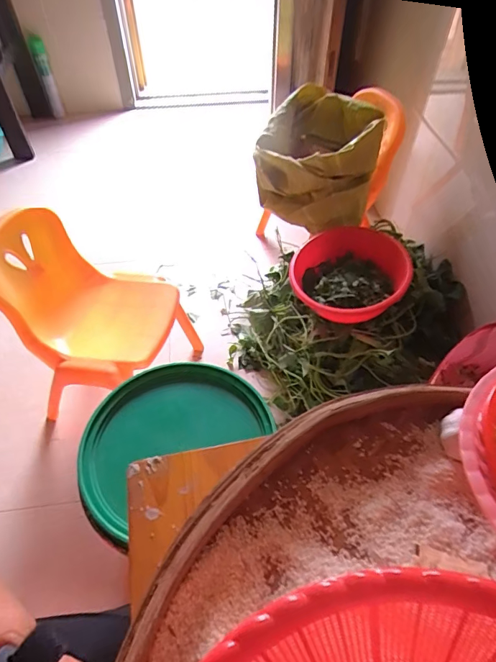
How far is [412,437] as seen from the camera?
474 millimetres

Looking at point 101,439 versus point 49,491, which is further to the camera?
point 49,491

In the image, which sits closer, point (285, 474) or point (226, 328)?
point (285, 474)

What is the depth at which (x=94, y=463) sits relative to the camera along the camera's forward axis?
67.4 cm

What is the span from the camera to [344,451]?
1.519 feet

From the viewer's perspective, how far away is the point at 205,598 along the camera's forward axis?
1.201 ft

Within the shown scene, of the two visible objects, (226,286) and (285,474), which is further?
(226,286)

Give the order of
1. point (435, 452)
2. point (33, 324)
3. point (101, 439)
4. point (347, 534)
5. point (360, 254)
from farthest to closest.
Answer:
point (360, 254), point (33, 324), point (101, 439), point (435, 452), point (347, 534)

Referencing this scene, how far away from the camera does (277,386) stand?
1.189 metres

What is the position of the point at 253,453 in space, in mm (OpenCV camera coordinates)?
(5, 120, 422)

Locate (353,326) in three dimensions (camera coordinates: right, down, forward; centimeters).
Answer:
(27.0, -1.2, 110.1)

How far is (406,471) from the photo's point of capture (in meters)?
0.450

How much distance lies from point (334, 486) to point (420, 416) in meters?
0.136

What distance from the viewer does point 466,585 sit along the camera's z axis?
257mm

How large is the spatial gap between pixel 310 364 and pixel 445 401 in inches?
25.59

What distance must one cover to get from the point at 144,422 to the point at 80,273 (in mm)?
505

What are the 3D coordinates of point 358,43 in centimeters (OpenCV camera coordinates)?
(50.4, -131.1, 196.2)

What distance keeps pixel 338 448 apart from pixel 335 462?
0.054ft

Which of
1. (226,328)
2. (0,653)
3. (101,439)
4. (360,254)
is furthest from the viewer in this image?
(226,328)

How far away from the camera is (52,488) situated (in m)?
1.044

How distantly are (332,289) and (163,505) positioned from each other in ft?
2.737

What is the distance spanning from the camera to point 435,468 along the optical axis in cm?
44.3

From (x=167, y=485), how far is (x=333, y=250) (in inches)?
37.27
